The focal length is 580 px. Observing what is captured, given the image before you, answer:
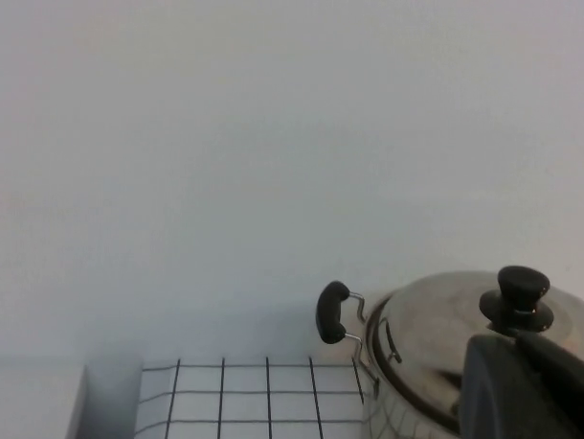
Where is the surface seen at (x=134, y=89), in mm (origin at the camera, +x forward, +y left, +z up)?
(528, 143, 118)

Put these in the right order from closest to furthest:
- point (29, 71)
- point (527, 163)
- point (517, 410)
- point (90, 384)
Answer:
point (517, 410), point (29, 71), point (527, 163), point (90, 384)

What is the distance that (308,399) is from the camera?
2.000 feet

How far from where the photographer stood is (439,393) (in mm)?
422

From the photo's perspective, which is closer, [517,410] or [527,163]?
[517,410]

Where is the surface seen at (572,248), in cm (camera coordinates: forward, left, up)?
(62.6, -29.8, -3.1)

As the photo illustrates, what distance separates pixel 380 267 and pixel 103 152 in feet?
1.00

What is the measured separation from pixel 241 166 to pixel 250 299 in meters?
0.15

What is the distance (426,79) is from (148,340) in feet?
1.31

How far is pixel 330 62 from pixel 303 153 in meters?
0.09

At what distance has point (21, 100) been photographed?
0.53m

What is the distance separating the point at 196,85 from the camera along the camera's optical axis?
0.53m

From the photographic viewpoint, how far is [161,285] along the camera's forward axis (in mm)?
613

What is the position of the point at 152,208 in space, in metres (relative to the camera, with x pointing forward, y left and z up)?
(0.576, 0.139, 0.011)

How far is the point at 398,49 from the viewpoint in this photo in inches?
20.81

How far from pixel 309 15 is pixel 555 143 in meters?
0.27

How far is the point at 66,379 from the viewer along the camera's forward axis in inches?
24.79

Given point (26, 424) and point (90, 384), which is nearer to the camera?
point (26, 424)

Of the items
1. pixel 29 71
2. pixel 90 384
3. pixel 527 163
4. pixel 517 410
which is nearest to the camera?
pixel 517 410

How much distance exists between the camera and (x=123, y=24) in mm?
504

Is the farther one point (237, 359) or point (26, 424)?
point (237, 359)

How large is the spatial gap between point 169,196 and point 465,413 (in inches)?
19.25

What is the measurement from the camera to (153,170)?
1.837ft
